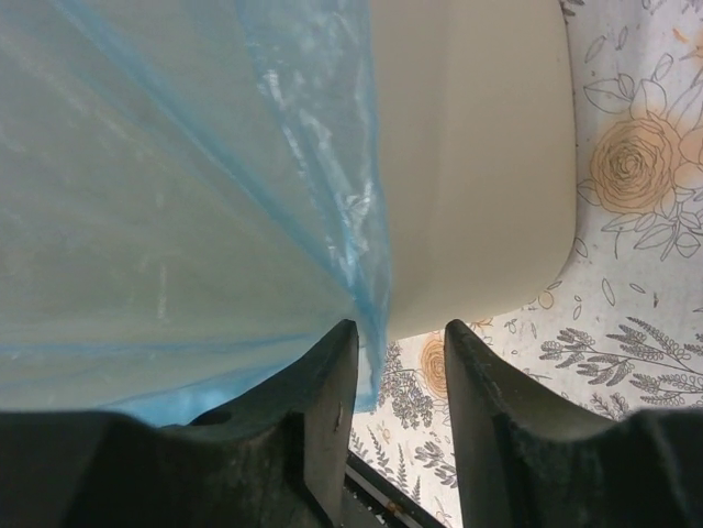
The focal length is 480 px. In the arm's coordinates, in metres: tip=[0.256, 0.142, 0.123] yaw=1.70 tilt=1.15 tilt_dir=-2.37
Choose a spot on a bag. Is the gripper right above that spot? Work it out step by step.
Bag: at (160, 237)
Where the gripper would land: (606, 299)
Offset right in the image ≈ -0.007 m
Offset up in the image ≈ 0.028 m
Image right, in the arm's axes = (cos(yaw), sin(yaw)) = (cos(1.70), sin(1.70)) = (-0.129, 0.992)
Image up, in the arm's axes = (-sin(yaw), cos(yaw)) = (-0.992, -0.129)
Move = offset right × image right + offset up × image up = -0.007 × (-0.129, 0.992) + 0.028 × (-0.992, -0.129) = (-0.027, -0.011) m
Target = tip + move = (0.256, 0.142) + (-0.027, -0.011) = (0.229, 0.131) m
Length of the move = √((-0.027)² + (-0.011)²) = 0.029 m
Lined up (within 0.02 m)? 0.029 ≥ 0.02, so no
